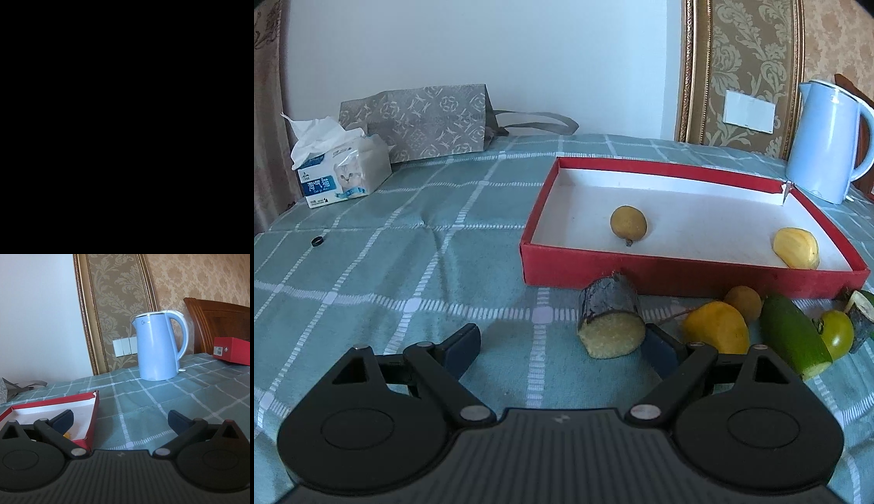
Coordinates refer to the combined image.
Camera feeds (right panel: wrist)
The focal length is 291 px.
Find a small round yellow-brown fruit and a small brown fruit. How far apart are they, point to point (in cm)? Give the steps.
Small round yellow-brown fruit: at (629, 223), depth: about 22.3 cm
Small brown fruit: at (742, 303), depth: about 15.7 cm
Gap across the image: about 8.3 cm
Depth gap = 22.3 - 15.7 = 6.6 cm
Distance = sqrt(gap across the image^2 + depth gap^2) = sqrt(8.3^2 + 6.6^2) = 10.6 cm
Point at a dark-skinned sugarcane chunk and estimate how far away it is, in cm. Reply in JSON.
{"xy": [610, 316], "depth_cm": 13.6}
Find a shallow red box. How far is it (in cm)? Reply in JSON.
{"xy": [680, 274], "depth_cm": 17.2}
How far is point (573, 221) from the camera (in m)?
0.267
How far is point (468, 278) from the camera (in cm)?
20.4
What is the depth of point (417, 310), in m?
0.176
